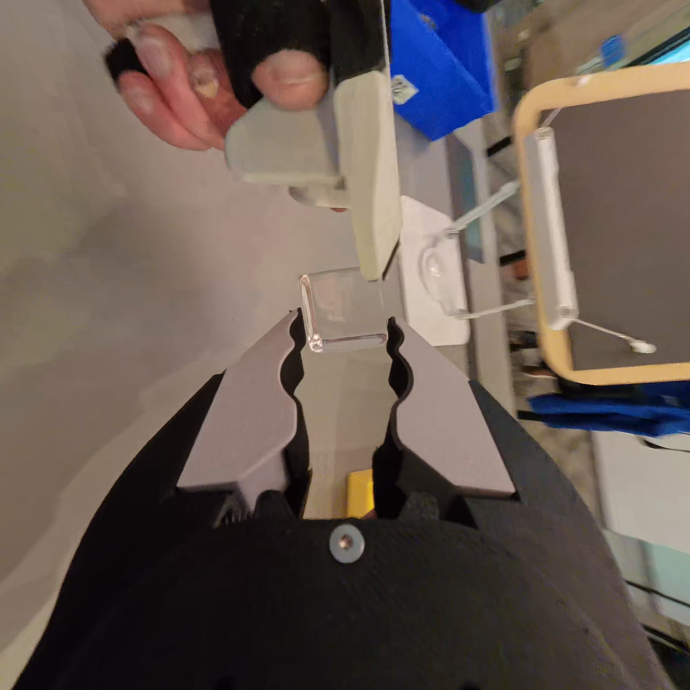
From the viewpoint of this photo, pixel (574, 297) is 305 mm away.
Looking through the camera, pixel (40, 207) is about 180 mm away.
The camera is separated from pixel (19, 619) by 158 mm.
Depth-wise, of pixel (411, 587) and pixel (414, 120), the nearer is pixel (411, 587).
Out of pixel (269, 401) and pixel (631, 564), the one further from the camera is pixel (631, 564).
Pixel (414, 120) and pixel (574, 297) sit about 370 mm from each other.
